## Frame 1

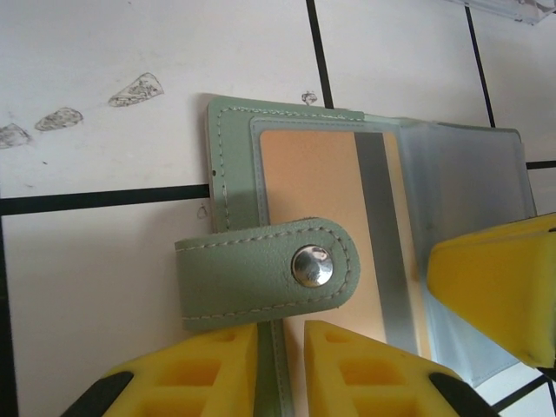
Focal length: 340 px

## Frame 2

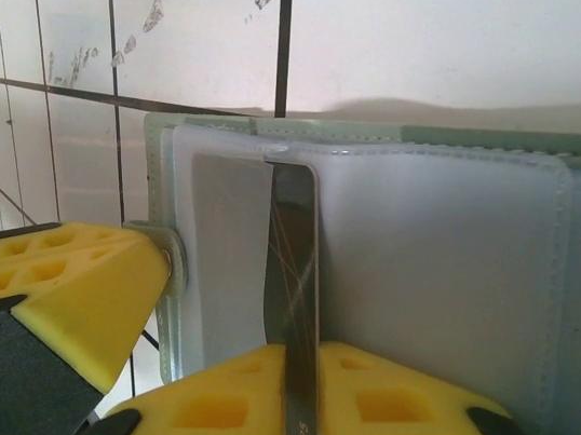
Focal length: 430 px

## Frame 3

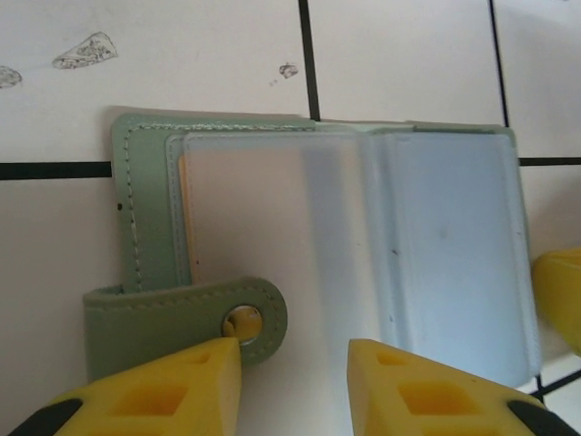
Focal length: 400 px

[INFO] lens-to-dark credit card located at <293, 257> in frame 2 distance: 93 millimeters
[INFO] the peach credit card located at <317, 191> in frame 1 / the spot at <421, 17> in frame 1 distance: 110 millimeters
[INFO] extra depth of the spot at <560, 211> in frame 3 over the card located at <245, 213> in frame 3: 79 millimeters
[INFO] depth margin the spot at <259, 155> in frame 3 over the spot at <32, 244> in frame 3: 26 millimeters
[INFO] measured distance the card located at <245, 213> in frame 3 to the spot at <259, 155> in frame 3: 18 millimeters
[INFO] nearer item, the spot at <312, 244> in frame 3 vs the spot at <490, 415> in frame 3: the spot at <490, 415> in frame 3
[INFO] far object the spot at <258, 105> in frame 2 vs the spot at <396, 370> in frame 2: the spot at <258, 105> in frame 2
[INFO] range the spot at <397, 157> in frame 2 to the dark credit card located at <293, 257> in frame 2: 33 millimeters
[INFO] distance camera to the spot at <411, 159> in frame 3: 140 millimeters
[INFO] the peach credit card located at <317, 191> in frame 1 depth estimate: 109 millimeters
